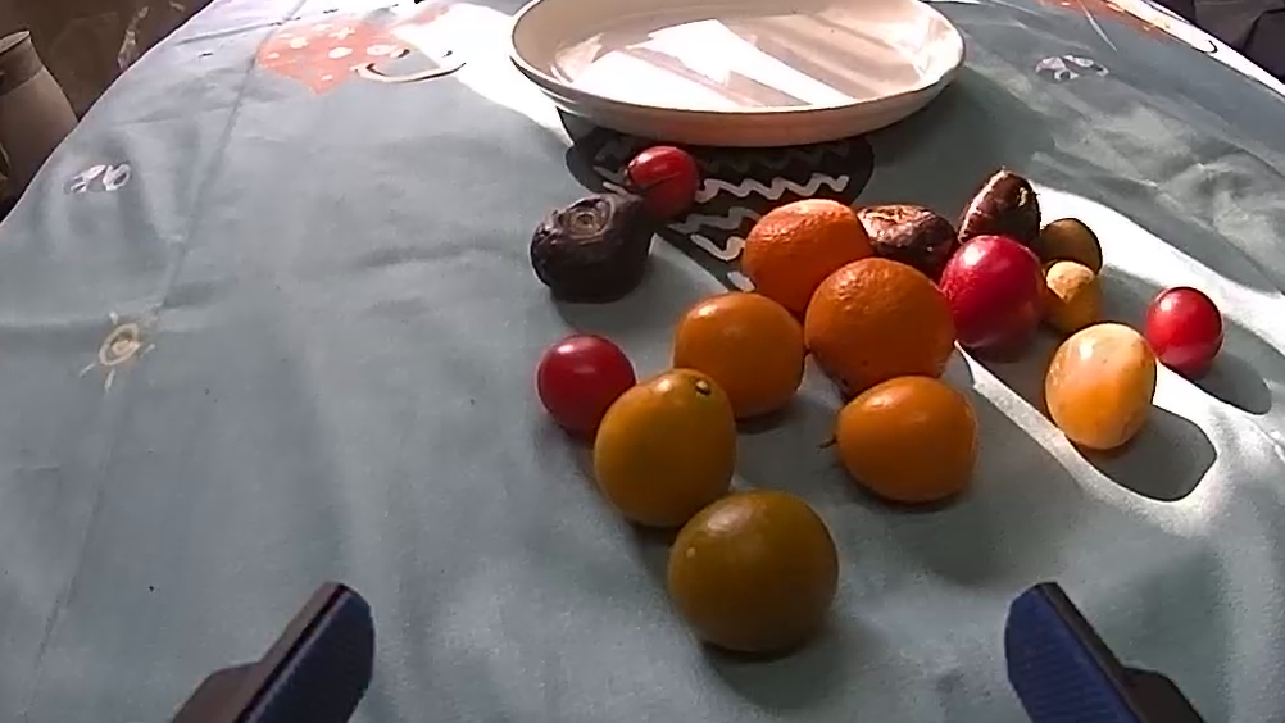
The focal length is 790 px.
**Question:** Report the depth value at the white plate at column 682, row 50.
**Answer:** Approximately 0.447 metres.

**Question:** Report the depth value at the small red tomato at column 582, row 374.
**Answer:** Approximately 0.229 metres.

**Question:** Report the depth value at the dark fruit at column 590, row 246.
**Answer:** Approximately 0.278 metres.

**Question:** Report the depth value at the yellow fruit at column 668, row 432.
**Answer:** Approximately 0.197 metres.

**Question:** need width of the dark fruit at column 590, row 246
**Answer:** Approximately 0.043 metres.

